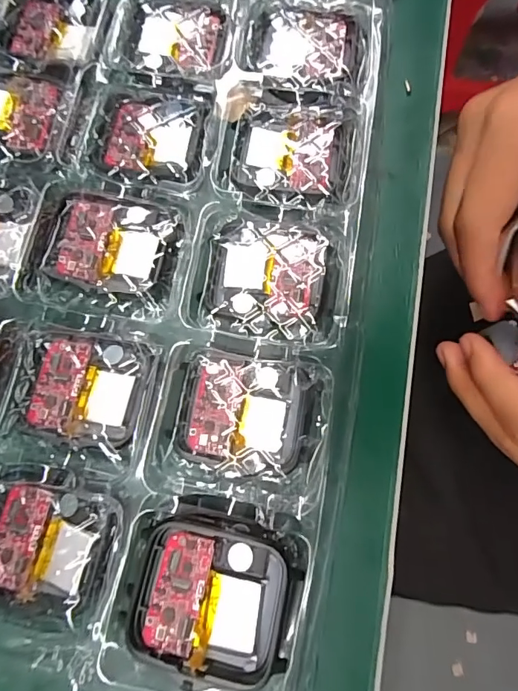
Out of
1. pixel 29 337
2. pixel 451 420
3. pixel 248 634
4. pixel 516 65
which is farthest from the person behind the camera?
pixel 516 65

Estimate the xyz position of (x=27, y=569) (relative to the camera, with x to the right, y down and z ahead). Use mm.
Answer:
(-73, 70, 157)

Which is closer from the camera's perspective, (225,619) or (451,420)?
(225,619)

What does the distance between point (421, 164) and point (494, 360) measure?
8.4cm

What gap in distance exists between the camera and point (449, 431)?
23.6 centimetres

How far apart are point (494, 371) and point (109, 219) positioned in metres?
0.161

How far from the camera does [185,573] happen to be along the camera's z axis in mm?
142

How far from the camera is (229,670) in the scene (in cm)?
13.6

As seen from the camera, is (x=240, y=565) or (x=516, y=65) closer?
(x=240, y=565)

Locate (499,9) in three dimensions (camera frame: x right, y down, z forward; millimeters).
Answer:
(564, -788, 962)

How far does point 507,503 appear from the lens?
0.219m

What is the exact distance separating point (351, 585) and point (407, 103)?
0.596 feet

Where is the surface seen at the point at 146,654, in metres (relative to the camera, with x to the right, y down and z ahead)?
(-0.030, 0.084, 0.137)

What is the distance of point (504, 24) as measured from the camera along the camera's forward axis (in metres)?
0.967

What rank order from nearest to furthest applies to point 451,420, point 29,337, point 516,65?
point 29,337, point 451,420, point 516,65

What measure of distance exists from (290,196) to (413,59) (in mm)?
90

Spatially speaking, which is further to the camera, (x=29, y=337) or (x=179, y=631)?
(x=29, y=337)

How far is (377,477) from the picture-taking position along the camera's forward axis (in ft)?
0.516

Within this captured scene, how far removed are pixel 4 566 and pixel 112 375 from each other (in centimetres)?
6.7

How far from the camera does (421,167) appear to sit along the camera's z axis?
0.175 meters

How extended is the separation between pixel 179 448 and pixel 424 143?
149 mm

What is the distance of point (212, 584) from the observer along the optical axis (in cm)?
14.2

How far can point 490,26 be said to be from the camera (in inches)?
38.34
